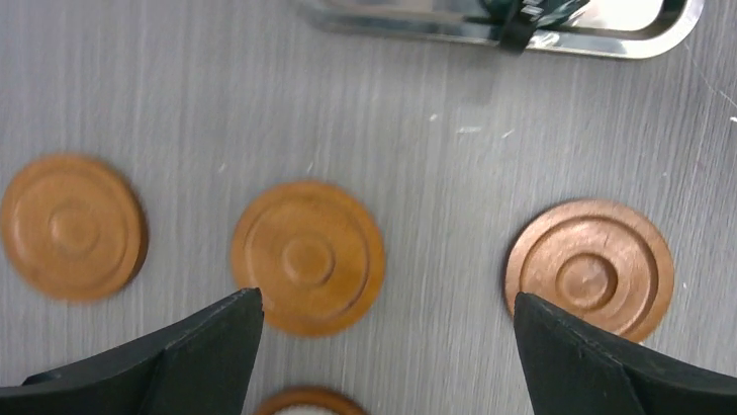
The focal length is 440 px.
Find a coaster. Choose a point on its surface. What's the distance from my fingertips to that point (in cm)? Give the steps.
Where the fingertips would meet: at (386, 298), depth ≈ 14.9 cm
Coaster: at (71, 220), depth ≈ 31.4 cm
Forward = object depth − fingertip depth = 31.4 − 14.9 = 16.5 cm
Right of the fingertips ≈ -23.2 cm
Down from the fingertips ≈ -3.7 cm
Distance = √(forward² + right² + down²) = √(16.5² + (-23.2)² + (-3.7)²) = 28.7 cm
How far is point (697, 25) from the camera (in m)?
0.275
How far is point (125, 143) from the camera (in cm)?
31.5
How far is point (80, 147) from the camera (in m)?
0.318
